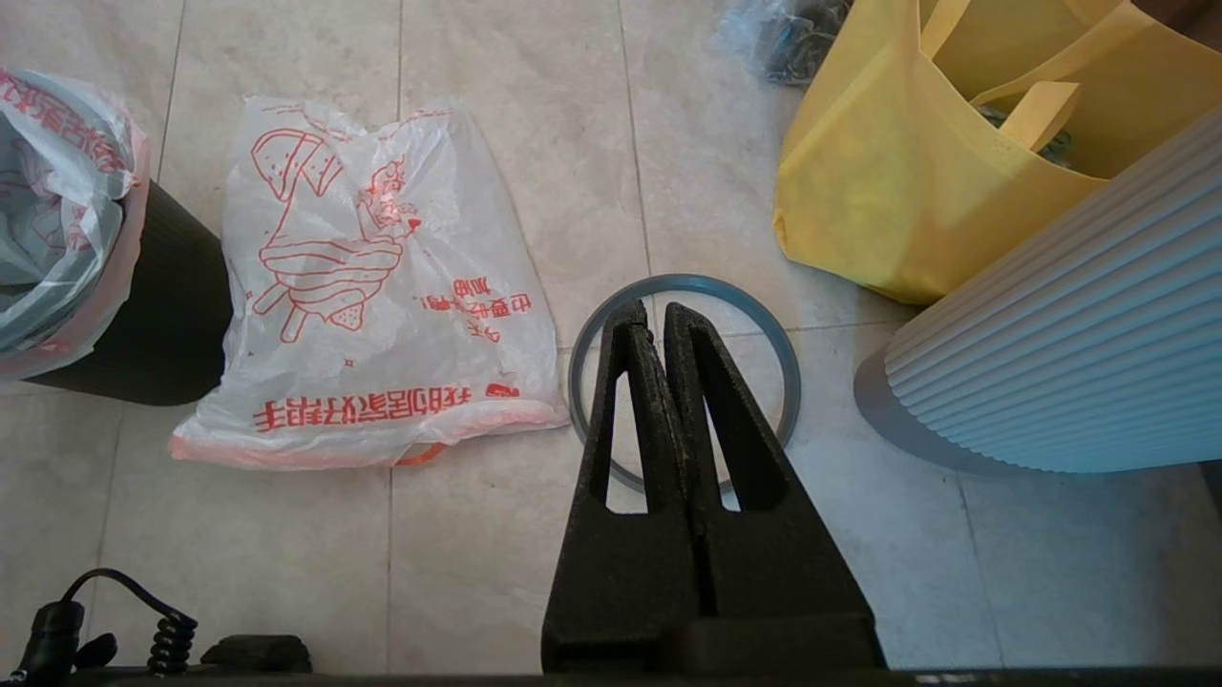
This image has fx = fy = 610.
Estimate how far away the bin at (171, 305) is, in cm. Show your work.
Actual size ~ 19.0 cm
Endpoints: (113, 398), (215, 236)
Size in the image = sqrt((215 - 113)**2 + (398 - 236)**2) = 191 px
Distance from the camera = focal length * actual size / size in the image = 610 * 19.0 / 191 = 60.7 cm
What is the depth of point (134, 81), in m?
0.823
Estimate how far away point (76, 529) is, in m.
0.645
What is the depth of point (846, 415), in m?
0.688
